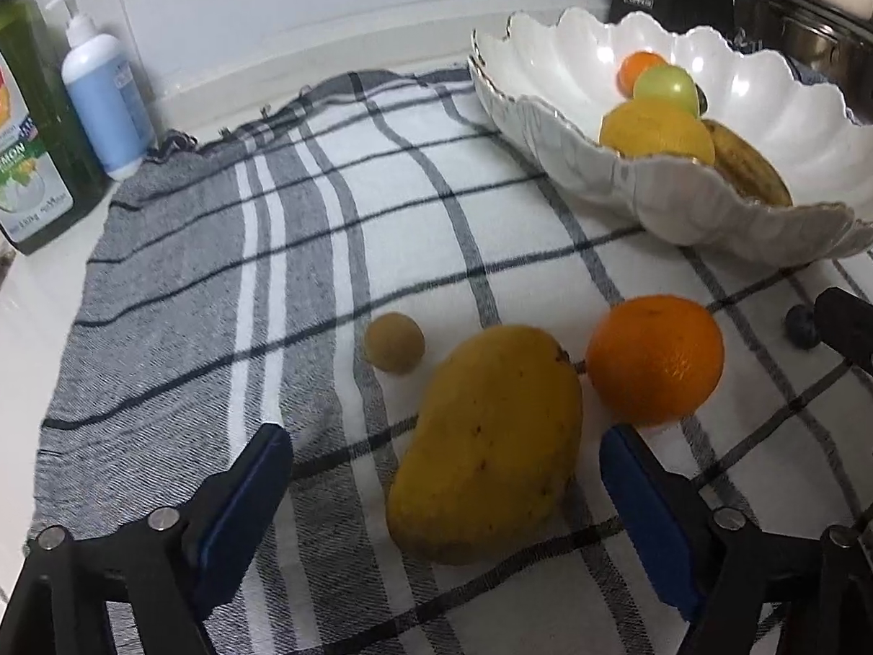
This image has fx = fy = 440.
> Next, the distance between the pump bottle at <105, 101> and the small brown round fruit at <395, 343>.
Best guess: 33.2cm.
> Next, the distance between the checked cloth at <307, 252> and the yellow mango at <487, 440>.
Best guess: 14.6cm.
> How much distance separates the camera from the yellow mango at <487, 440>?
That's 11.1cm.
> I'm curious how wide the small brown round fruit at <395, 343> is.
Around 2.3cm across.
